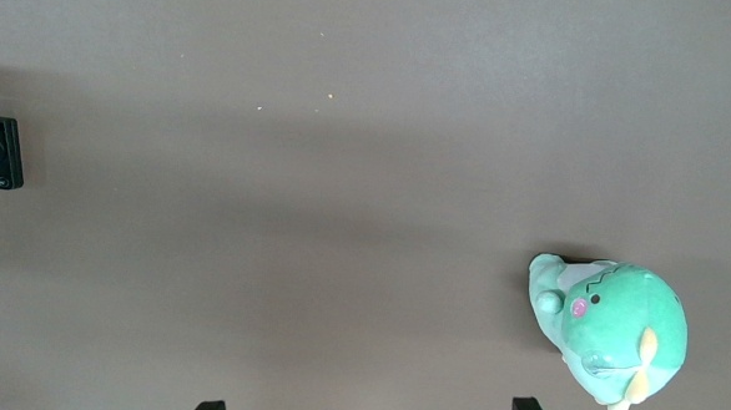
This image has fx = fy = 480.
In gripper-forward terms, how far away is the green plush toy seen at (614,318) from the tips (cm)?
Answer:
22.6
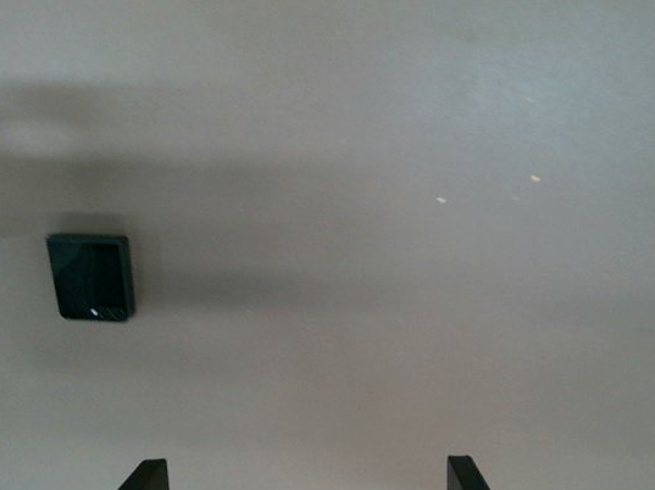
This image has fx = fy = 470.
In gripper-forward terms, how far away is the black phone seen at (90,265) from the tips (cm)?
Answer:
28.2
